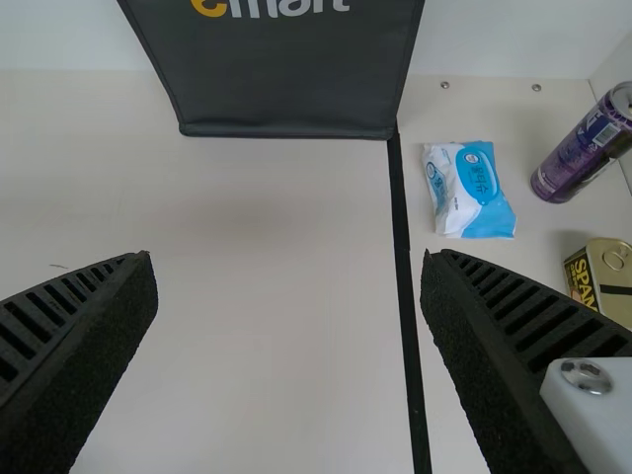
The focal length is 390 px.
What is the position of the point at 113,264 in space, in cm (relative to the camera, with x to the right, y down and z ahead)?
(-5.3, 0.7, 10.0)

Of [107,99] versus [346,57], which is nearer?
[346,57]

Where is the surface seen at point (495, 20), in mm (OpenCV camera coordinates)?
(241, -292, 518)

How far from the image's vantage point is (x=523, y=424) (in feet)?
0.20

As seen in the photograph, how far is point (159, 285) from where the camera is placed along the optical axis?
444mm

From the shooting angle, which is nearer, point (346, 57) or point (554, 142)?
point (346, 57)

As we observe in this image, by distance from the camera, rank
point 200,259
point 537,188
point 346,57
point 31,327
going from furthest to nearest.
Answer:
point 537,188 > point 200,259 > point 346,57 > point 31,327

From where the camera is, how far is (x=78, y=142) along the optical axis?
0.53 metres

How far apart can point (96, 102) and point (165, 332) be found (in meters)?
0.36

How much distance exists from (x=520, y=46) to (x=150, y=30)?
496 mm

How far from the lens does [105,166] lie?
1.681 feet

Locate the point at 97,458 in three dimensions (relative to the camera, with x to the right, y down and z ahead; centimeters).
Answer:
(-21.2, 21.5, 37.1)

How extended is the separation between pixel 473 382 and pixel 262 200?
1.422 ft

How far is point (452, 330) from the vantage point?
0.299 ft

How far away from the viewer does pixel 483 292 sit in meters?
0.09

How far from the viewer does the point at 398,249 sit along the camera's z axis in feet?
1.54

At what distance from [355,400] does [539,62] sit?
55.2cm

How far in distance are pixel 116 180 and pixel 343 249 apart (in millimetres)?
309

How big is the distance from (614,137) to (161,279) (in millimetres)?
507

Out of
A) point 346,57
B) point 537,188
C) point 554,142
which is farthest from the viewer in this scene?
point 554,142

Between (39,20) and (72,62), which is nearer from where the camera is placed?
(39,20)

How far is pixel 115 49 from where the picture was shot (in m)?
0.56

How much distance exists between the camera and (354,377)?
0.41 meters
